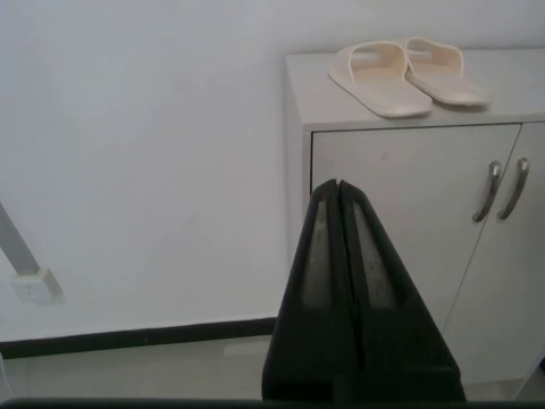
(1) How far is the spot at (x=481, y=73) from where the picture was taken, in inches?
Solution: 17.8 in
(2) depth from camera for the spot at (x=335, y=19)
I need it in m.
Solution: 0.527 m
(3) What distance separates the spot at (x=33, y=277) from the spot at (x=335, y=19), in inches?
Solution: 27.7 in
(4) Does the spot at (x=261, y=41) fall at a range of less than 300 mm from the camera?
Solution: no
